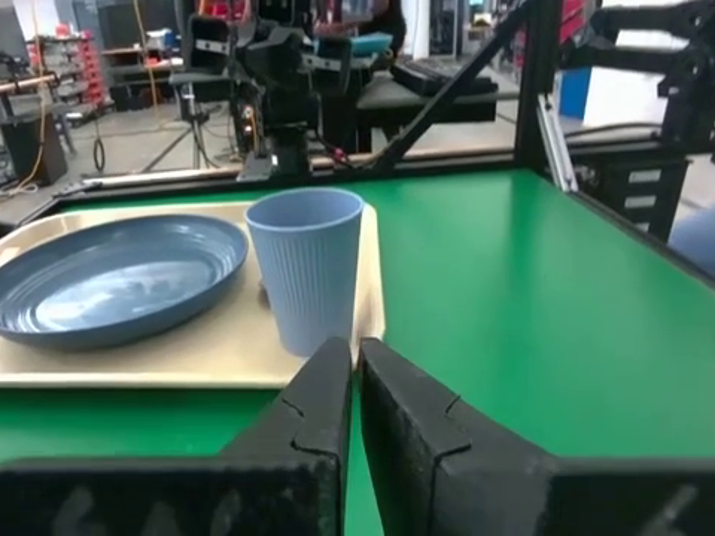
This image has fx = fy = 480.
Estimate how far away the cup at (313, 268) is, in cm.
31.2
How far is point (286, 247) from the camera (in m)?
0.284
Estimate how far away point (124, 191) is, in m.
0.824
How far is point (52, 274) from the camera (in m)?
0.515
